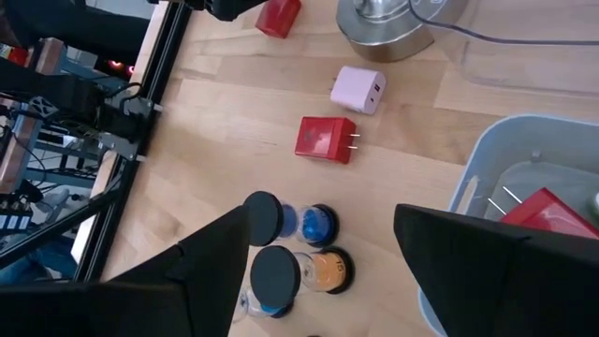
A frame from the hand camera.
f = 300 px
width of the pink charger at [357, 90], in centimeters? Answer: About 5.1cm, judging by the image.
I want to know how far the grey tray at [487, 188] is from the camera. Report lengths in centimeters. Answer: About 23.0cm.
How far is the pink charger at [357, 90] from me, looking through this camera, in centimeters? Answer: About 30.7cm from the camera.
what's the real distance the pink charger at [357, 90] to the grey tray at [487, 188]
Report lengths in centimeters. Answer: My estimate is 14.8cm.
